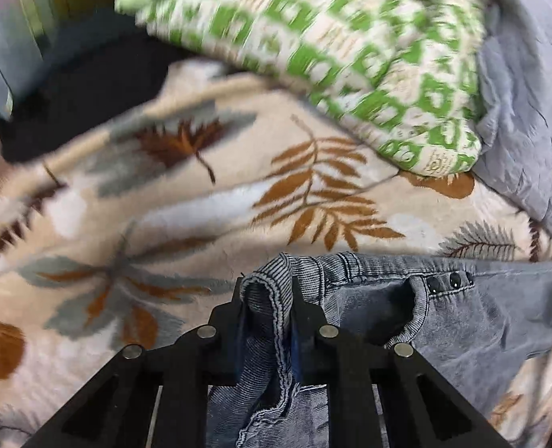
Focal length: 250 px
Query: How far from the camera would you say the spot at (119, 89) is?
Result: 0.188 meters
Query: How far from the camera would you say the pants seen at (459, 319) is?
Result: 0.152 meters
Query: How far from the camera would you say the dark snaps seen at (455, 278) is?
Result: 0.170 meters
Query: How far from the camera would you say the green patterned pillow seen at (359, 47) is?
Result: 0.170 meters
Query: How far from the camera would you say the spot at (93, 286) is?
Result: 0.145 meters
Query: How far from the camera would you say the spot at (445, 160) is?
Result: 0.214 meters
